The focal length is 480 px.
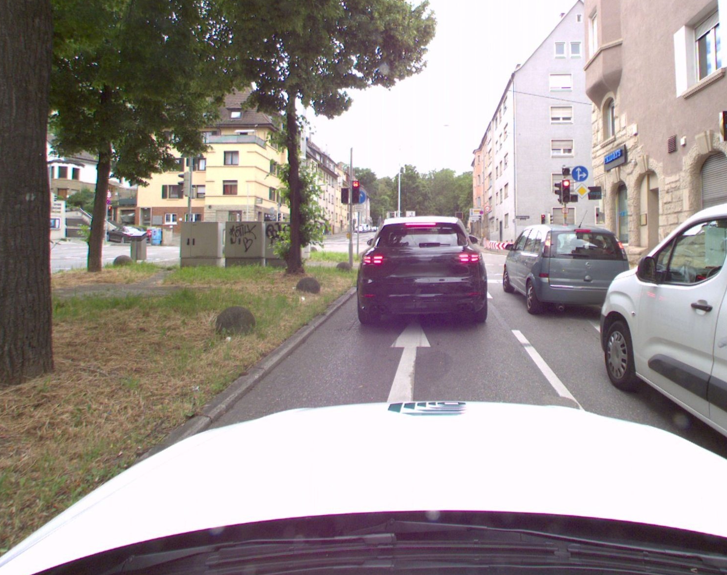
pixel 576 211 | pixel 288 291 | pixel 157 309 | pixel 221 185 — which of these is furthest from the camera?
pixel 221 185

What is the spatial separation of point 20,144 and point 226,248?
1091cm

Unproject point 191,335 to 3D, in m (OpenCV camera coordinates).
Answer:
(-2.02, 0.53, 6.13)

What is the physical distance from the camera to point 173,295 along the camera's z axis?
349 inches

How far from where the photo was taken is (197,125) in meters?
12.0

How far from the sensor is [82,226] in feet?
159

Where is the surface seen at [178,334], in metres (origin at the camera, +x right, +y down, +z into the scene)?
(-2.13, 0.51, 6.03)

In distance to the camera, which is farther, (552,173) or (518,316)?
(552,173)

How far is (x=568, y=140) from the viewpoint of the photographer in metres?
35.1

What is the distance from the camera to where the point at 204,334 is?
6.25m

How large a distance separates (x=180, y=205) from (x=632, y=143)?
49.3m

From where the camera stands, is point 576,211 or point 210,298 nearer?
point 210,298

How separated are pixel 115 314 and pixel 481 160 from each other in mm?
61983

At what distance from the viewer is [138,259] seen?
15.4 meters

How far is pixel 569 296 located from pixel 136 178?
9.67 meters

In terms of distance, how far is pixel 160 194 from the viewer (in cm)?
5443

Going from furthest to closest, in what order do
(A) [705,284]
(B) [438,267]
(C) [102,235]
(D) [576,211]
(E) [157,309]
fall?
1. (C) [102,235]
2. (D) [576,211]
3. (E) [157,309]
4. (B) [438,267]
5. (A) [705,284]

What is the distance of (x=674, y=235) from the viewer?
140 inches

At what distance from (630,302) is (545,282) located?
3694 millimetres

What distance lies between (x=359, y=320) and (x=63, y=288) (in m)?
6.57

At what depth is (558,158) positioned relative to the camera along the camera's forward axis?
35.2m

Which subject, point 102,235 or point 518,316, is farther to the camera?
point 102,235

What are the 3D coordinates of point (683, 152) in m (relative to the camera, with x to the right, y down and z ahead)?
(8.51, -3.50, 11.40)
